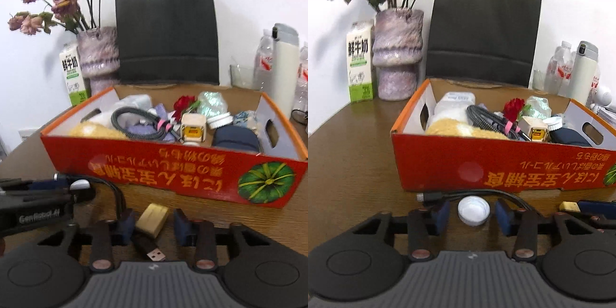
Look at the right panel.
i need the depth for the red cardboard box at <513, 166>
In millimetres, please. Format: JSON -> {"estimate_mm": 161}
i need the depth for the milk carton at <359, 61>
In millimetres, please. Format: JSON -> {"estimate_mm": 359}
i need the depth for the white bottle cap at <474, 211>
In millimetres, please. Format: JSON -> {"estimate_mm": 155}
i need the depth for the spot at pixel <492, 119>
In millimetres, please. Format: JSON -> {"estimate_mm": 275}
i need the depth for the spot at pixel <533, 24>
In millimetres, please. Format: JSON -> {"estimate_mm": 306}
